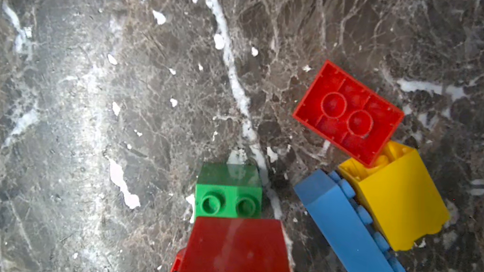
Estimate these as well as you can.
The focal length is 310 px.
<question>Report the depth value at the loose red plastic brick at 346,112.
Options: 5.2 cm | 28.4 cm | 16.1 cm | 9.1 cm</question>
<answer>16.1 cm</answer>
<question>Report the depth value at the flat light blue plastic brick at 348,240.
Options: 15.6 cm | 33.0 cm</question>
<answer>15.6 cm</answer>
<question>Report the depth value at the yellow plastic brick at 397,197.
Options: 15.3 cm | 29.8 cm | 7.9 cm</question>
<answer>15.3 cm</answer>
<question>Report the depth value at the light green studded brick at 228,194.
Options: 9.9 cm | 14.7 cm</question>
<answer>14.7 cm</answer>
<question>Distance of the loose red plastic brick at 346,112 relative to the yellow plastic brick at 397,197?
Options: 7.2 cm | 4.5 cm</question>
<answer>4.5 cm</answer>
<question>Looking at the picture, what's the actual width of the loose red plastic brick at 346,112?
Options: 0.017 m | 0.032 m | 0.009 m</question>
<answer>0.032 m</answer>
